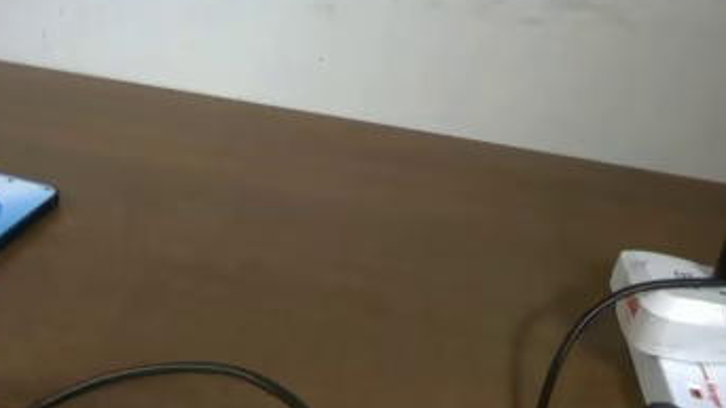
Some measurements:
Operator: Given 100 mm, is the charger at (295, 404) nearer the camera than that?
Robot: no
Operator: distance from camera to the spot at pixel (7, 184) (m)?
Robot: 0.438 m
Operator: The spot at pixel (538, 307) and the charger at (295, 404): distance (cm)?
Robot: 17.4 cm
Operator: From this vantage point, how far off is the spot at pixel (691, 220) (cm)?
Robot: 55.5 cm
